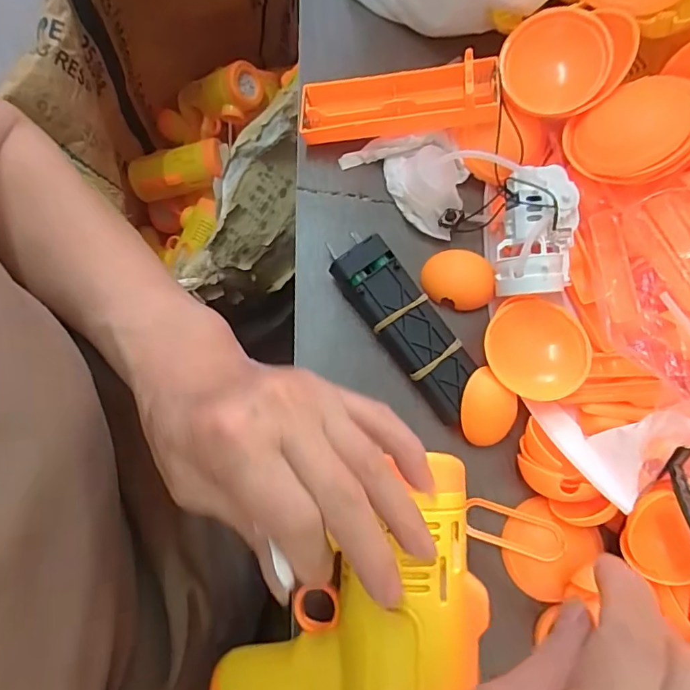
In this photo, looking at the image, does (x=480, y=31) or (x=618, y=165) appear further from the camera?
(x=480, y=31)

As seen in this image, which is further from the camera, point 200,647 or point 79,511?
point 200,647

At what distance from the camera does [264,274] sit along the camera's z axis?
45.4 centimetres

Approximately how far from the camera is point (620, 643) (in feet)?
0.476

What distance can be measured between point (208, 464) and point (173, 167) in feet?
1.955

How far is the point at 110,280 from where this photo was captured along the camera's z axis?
0.239 meters

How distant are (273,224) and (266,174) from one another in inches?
1.80

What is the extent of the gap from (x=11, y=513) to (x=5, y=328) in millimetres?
62

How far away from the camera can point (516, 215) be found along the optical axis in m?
0.270

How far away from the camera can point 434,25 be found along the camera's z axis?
308 millimetres

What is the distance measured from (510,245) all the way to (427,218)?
51 millimetres

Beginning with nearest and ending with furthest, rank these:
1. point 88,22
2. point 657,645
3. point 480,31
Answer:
point 657,645
point 480,31
point 88,22

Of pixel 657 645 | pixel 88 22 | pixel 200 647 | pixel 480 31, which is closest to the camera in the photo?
pixel 657 645

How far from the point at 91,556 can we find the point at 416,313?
186 mm

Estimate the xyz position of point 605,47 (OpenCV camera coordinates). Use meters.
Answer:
(0.135, -0.155, 0.263)

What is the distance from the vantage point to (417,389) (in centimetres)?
28.0

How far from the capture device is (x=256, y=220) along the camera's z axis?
0.434 metres

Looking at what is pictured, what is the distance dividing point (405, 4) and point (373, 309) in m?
0.190

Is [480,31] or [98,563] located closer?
[98,563]

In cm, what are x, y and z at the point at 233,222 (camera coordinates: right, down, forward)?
(-9.4, -10.3, 41.7)

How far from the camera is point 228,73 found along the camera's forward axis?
650 mm

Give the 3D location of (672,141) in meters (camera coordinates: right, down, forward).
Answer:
(0.158, -0.098, 0.243)

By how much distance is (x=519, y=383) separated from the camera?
26.0 centimetres
